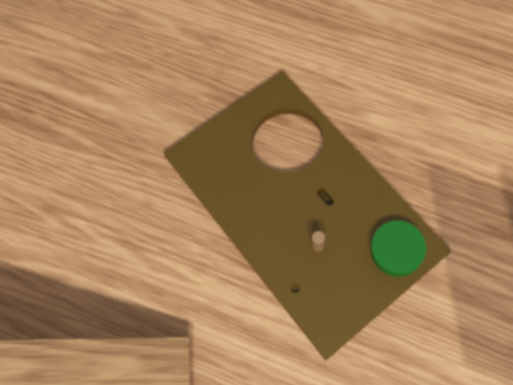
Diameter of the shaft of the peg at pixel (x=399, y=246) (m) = 0.034
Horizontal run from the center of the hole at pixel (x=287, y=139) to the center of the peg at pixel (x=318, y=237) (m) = 0.079
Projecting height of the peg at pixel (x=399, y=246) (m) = 0.010
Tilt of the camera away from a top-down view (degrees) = 22
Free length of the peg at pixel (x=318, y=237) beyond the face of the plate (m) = 0.018
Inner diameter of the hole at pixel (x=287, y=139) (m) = 0.050
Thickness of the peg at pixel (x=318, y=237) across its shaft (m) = 0.008
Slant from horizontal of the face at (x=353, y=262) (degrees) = 0
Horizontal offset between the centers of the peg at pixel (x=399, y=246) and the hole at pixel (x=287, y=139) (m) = 0.106
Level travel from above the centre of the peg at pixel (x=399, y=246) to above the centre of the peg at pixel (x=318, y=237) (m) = 0.050
